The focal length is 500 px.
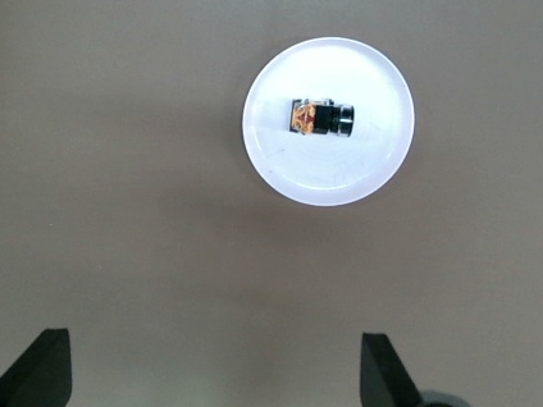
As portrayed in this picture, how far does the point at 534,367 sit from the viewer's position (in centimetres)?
65.8

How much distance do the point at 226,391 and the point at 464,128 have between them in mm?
443

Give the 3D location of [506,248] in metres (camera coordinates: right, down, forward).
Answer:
(0.279, 0.053, 0.605)

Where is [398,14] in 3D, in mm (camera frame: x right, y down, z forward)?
(135, -201, 516)

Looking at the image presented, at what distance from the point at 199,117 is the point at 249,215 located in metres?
0.13

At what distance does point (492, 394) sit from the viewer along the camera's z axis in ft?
2.20

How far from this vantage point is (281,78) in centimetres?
53.3

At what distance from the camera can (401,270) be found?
0.61 meters

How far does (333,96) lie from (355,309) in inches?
10.42

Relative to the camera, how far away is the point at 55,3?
506 millimetres

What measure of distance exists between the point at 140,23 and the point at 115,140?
0.13 metres

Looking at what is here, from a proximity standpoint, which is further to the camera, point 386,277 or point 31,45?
point 386,277

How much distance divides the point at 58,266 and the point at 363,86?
423mm

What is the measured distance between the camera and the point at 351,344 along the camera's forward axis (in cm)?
64.5

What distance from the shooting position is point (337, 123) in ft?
1.76

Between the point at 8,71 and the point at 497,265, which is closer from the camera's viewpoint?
the point at 8,71

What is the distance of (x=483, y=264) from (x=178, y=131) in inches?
15.56

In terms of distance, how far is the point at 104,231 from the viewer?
1.941ft

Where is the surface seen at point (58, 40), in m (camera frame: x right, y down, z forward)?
(-0.233, -0.178, 0.519)

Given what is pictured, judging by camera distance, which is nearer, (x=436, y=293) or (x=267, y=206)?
(x=267, y=206)

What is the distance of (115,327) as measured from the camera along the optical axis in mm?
634
